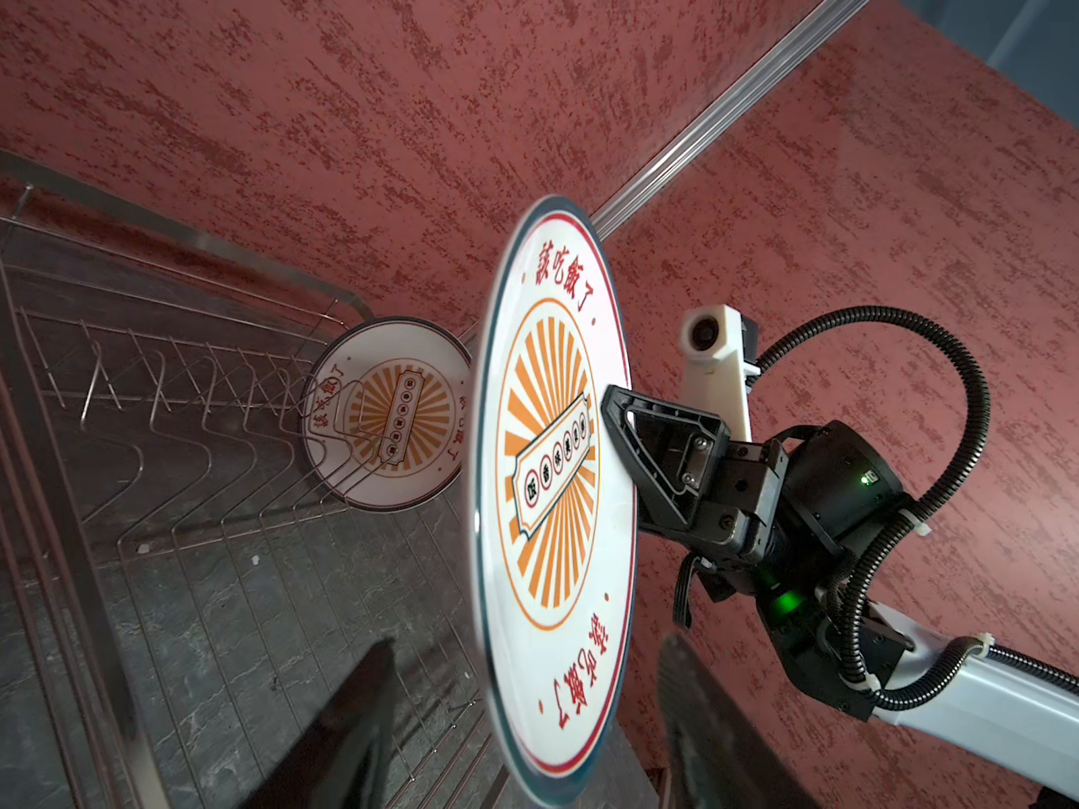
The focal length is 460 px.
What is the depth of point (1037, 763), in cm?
26.7
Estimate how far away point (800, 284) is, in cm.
70.2
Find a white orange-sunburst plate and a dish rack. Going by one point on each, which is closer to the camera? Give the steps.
White orange-sunburst plate: at (386, 400), depth: about 45.1 cm
Dish rack: at (206, 588), depth: about 30.3 cm
Comparison: 30.3 < 45.1
Closer to the camera: dish rack
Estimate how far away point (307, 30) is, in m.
0.368
